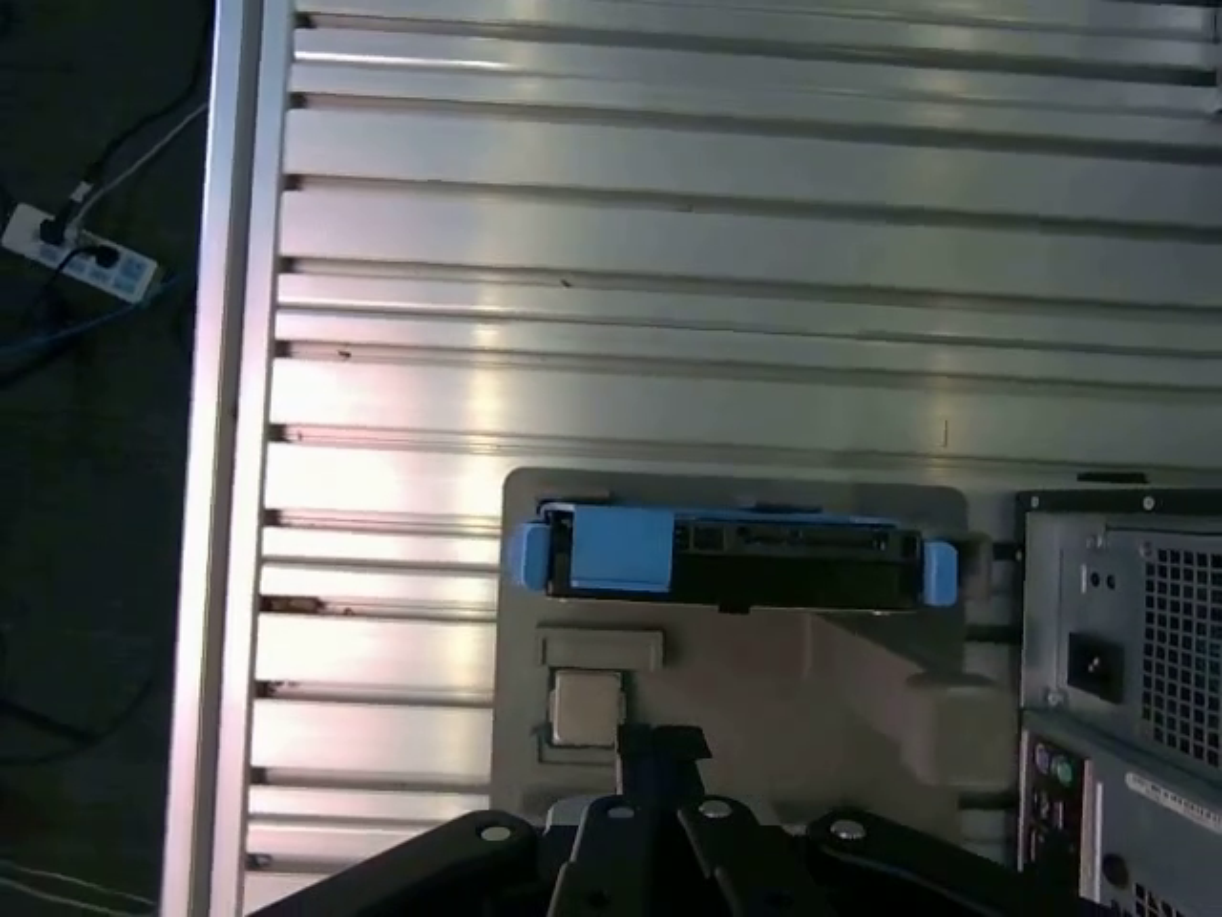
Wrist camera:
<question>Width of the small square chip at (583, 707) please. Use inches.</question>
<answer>1.3 in wide.</answer>
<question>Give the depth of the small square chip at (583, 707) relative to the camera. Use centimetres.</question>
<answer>The depth is 33.6 cm.</answer>
